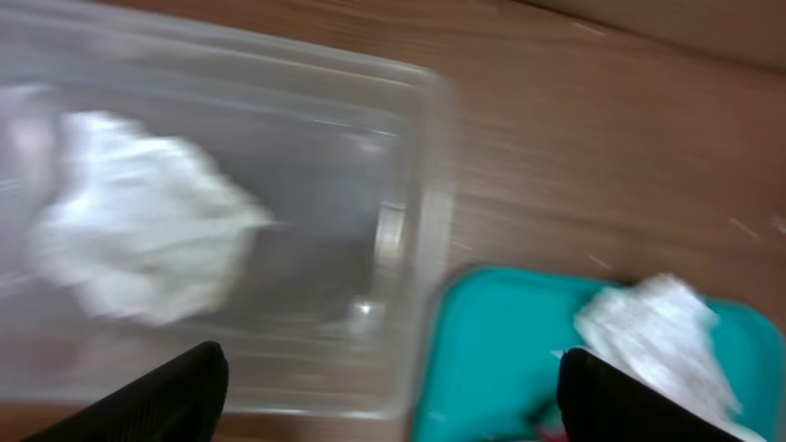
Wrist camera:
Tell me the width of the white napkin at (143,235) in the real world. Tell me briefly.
About 132 millimeters across.
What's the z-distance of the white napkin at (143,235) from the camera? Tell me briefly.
It's 263 millimeters away.
